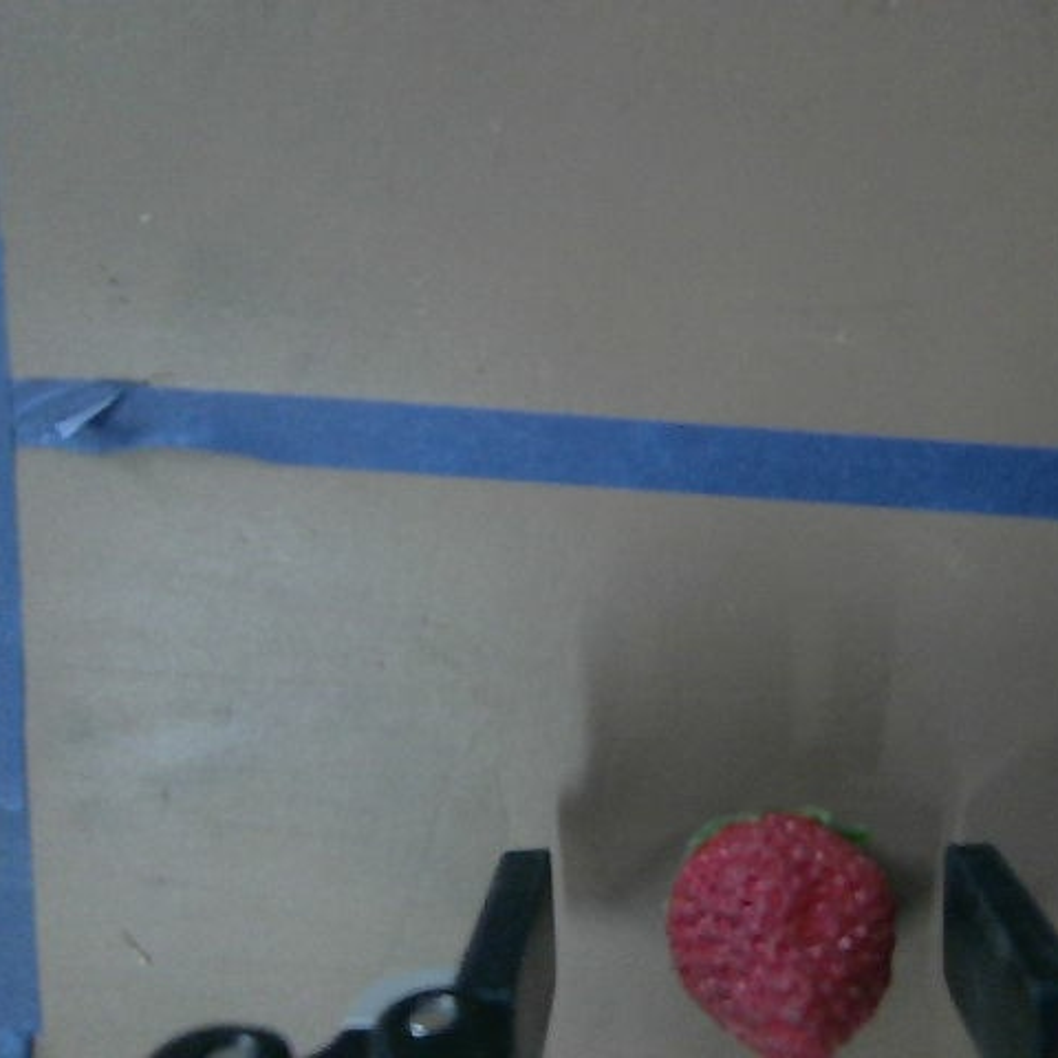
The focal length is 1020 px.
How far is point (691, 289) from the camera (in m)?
0.141
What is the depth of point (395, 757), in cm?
15.5
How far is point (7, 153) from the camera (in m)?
0.141
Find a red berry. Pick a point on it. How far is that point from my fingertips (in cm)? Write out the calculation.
Where the fingertips would meet: pixel (746, 901), depth ≈ 16.0 cm
Red berry: pixel (781, 920), depth ≈ 13.0 cm
Ahead = object depth - fingertip depth = 13.0 - 16.0 = -3.0 cm
Right of the fingertips ≈ 0.2 cm
Down from the fingertips ≈ -0.8 cm
Straight-line distance = √(ahead² + right² + down²) = √((-3.0)² + 0.2² + (-0.8)²) = 3.1 cm
